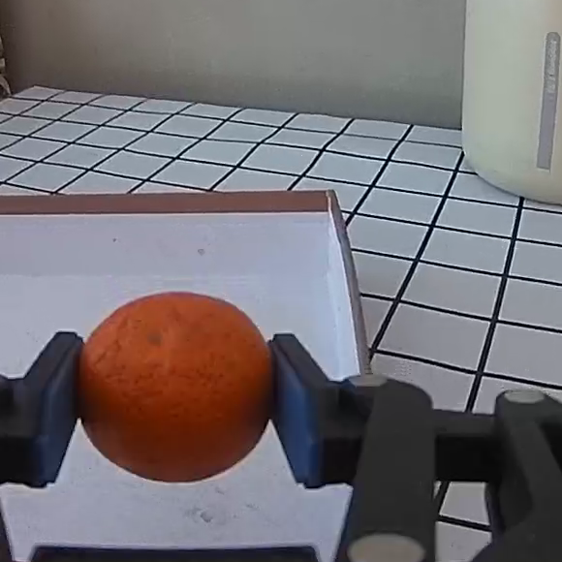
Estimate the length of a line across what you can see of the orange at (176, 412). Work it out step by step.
Real size ~ 3.3 cm
Opposite edges: (176, 292), (176, 483)
Apparent size = 483 - 292 = 191 px
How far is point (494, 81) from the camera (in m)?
0.39
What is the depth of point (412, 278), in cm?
34.2
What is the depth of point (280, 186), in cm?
45.6
